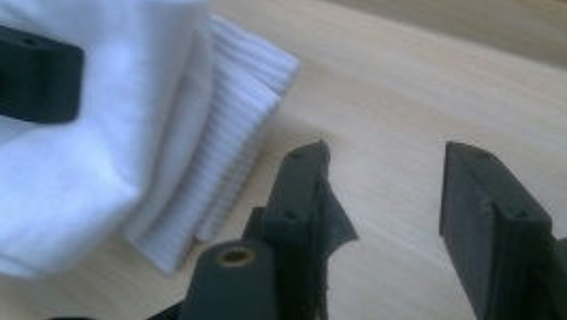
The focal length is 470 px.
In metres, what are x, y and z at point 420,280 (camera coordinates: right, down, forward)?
(0.043, 0.037, 0.140)

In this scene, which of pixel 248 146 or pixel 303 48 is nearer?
pixel 248 146

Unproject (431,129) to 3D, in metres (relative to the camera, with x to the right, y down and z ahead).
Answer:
(0.053, -0.011, 0.160)

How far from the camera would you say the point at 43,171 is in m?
0.133

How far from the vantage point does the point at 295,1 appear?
207mm

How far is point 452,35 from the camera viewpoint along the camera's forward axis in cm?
17.3

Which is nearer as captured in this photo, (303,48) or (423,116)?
(423,116)

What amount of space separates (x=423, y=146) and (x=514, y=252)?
0.091 m

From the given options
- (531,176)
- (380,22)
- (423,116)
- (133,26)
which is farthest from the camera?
(380,22)

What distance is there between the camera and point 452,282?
0.136 m

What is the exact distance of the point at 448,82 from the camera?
16.5cm

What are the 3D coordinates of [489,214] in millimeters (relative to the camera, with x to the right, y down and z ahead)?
(34, 9, 74)

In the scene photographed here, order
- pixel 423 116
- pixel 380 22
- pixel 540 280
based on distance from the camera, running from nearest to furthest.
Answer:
1. pixel 540 280
2. pixel 423 116
3. pixel 380 22

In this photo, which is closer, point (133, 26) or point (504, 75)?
point (133, 26)

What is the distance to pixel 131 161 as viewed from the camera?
0.132m

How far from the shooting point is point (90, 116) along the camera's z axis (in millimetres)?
132

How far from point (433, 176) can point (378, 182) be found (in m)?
0.019

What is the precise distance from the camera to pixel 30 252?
12.9 centimetres

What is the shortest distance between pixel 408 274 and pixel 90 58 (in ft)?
0.358

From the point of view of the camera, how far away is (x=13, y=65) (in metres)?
0.122

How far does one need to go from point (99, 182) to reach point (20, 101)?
0.028 metres

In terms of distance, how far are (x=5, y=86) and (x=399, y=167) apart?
116 millimetres

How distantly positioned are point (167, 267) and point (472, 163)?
4.53 inches
